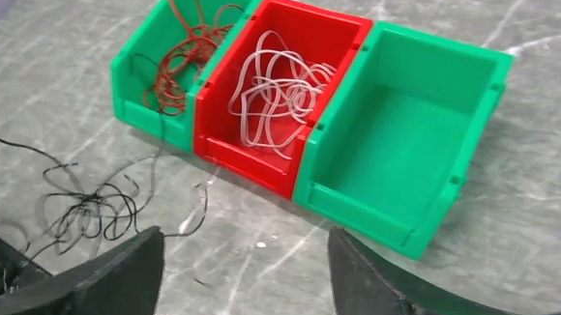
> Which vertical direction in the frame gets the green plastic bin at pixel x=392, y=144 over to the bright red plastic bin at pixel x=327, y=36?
up
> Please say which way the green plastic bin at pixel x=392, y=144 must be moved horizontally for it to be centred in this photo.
left
